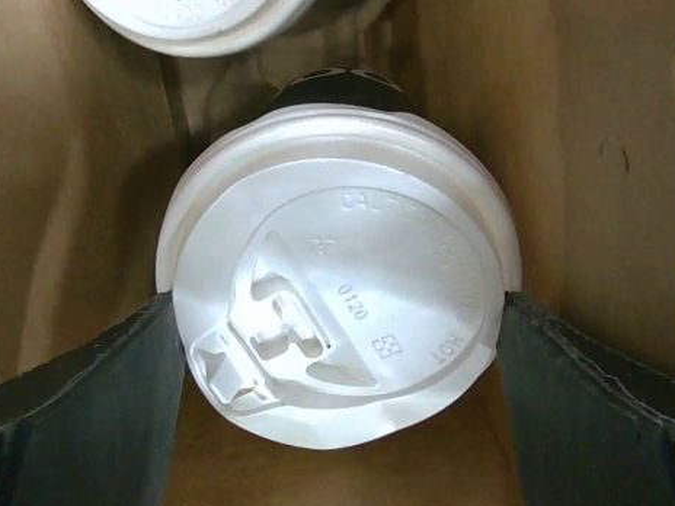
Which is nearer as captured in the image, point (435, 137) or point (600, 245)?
point (600, 245)

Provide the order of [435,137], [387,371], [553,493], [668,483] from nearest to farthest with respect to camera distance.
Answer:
1. [668,483]
2. [553,493]
3. [435,137]
4. [387,371]

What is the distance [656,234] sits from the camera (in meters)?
0.096

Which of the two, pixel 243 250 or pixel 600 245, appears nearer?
pixel 600 245

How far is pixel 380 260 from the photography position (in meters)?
0.139

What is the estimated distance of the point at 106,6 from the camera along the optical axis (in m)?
0.167

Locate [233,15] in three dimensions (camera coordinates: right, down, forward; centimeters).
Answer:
(-2.7, -6.2, 16.3)

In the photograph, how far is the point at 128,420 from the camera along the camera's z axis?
0.106 m

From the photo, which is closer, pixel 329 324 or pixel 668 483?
pixel 668 483

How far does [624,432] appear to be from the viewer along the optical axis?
0.260 feet

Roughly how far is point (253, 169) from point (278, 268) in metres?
0.024

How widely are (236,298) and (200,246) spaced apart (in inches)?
0.59

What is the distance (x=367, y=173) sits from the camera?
0.128 metres

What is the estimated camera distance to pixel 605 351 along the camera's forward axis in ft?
0.338

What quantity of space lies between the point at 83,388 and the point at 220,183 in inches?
2.13

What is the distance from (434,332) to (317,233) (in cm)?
3.6

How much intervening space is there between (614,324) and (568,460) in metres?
0.027

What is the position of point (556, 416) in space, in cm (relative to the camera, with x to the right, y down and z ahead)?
(3.7, 2.7, 10.5)

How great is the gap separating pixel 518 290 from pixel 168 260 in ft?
0.260

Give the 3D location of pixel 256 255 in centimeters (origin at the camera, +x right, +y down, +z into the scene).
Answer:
(-1.7, 0.0, 13.8)

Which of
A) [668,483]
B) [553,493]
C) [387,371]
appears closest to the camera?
[668,483]

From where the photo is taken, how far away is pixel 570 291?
0.125 meters

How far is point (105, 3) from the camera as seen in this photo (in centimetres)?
16.7
